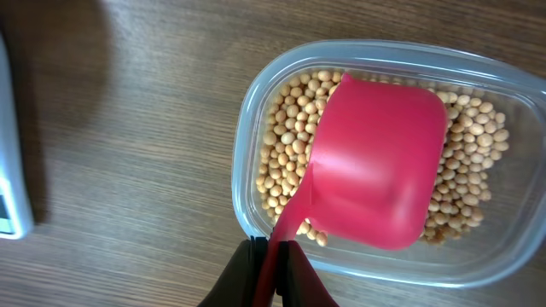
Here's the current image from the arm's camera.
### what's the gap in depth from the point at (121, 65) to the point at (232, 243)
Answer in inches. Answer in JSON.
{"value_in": 1.4}

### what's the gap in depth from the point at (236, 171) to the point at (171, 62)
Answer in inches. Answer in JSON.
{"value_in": 2.2}

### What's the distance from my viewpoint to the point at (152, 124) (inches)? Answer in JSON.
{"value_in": 8.4}

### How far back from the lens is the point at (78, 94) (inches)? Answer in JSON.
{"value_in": 8.3}

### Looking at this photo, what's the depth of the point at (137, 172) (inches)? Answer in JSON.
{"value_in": 8.9}

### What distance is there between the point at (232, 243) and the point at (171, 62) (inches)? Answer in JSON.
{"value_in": 6.1}

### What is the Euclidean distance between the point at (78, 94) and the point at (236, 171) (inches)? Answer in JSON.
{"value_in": 6.2}

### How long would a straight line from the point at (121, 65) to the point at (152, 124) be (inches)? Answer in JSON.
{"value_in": 1.9}

